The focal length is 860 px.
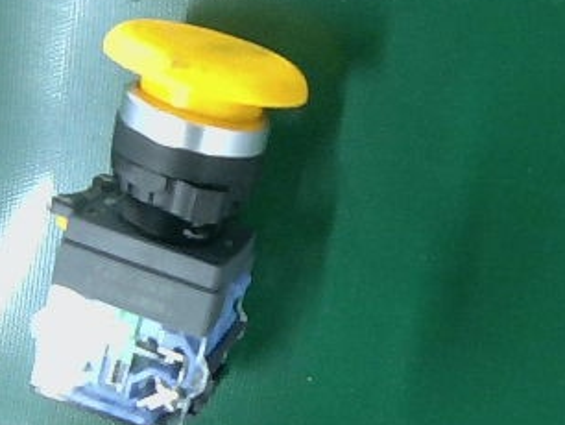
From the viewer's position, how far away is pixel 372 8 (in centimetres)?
17.8

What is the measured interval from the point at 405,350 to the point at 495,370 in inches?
0.81

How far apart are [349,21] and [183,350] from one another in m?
0.07

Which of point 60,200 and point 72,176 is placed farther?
point 72,176

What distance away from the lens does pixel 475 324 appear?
0.19 meters

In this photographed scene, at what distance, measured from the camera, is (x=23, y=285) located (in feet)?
0.68

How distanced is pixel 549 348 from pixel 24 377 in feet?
0.40

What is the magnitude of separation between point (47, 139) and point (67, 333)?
48 millimetres

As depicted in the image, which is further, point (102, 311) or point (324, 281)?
point (324, 281)

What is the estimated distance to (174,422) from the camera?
178 mm

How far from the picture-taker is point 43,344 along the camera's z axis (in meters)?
0.18

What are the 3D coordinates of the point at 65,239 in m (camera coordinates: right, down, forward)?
(-0.041, 0.005, 0.168)

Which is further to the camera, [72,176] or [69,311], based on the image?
[72,176]

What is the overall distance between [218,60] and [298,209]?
4.4 cm

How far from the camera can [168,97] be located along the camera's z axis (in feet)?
0.53

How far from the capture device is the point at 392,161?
18.4 centimetres

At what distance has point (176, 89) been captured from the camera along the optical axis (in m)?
0.16

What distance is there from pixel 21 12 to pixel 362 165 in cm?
8.2

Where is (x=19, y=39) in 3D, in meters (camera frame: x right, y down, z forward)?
(-0.057, -0.038, 0.196)

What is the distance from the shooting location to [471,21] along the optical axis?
17.4 cm

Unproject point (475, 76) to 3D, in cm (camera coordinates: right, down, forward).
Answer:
(4.0, -2.8, 17.6)
